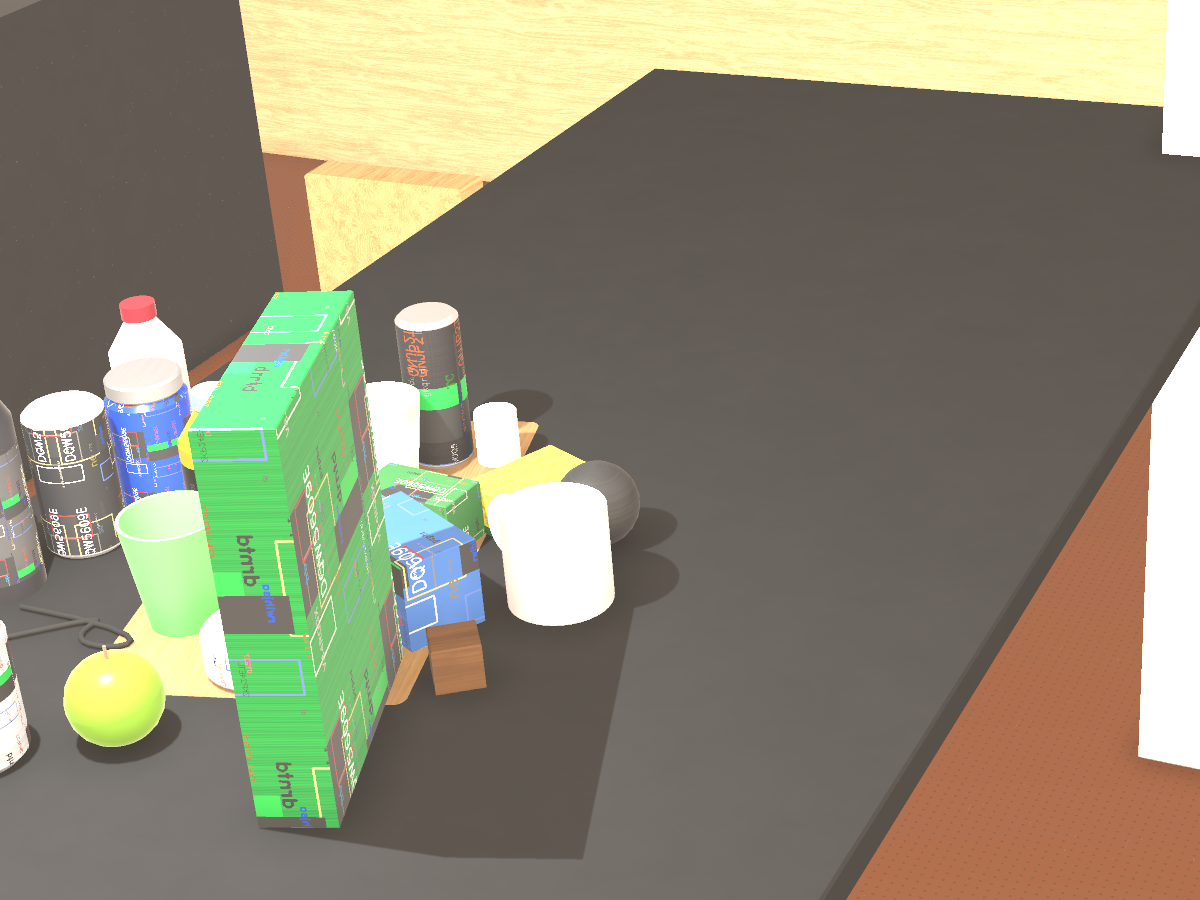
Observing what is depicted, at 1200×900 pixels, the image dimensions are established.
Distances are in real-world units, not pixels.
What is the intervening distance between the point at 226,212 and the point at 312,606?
2.833 metres

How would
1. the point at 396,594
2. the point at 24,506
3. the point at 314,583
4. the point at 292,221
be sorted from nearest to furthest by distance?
the point at 314,583
the point at 396,594
the point at 24,506
the point at 292,221

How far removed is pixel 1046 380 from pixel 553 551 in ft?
1.822

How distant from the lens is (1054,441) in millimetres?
1822

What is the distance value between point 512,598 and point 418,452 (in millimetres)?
233

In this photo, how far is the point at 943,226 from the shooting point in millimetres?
2268

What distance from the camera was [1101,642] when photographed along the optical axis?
118.67 inches

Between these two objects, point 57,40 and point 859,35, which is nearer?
point 57,40

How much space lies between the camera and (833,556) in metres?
1.681

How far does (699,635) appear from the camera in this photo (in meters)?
1.594

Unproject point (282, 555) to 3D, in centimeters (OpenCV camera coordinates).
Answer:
(-19.1, 6.4, 132.7)

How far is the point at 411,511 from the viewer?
5.405 feet

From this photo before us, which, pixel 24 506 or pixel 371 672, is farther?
pixel 24 506

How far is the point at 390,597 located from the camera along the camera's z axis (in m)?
1.562

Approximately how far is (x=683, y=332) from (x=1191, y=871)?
984mm

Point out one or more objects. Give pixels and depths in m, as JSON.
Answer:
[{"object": "cup", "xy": [169, 560], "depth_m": 1.608}, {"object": "jar", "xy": [147, 425], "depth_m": 1.772}]

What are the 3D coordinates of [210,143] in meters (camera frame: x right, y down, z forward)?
(-0.711, -0.559, 4.021)

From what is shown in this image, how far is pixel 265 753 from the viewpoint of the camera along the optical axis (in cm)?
139.7
